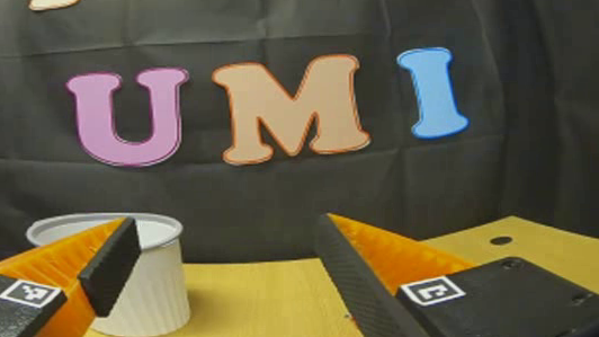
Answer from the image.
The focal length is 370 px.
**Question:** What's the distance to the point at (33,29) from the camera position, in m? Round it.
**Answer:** About 0.78 metres

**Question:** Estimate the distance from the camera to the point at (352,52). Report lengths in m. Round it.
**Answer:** About 0.97 metres

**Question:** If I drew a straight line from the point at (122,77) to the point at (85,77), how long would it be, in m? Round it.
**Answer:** About 0.11 metres

